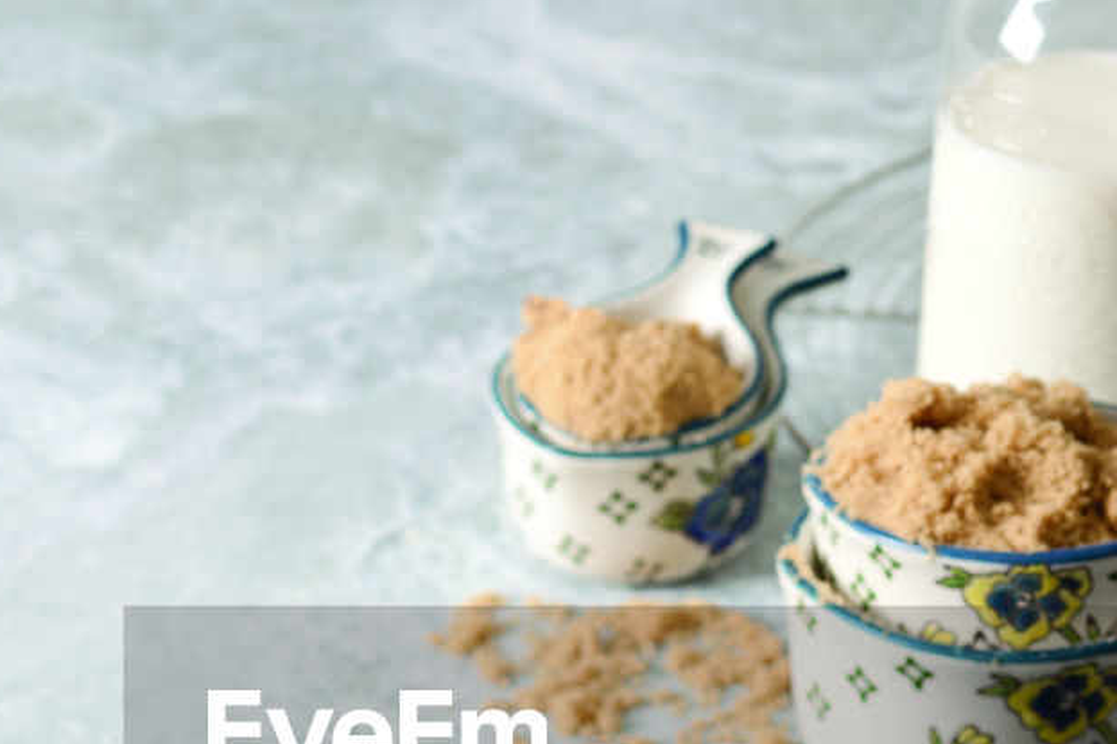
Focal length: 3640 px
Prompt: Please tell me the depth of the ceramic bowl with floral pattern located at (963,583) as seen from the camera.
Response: From the lens, the ceramic bowl with floral pattern located at (963,583) is about 42.5 inches away.

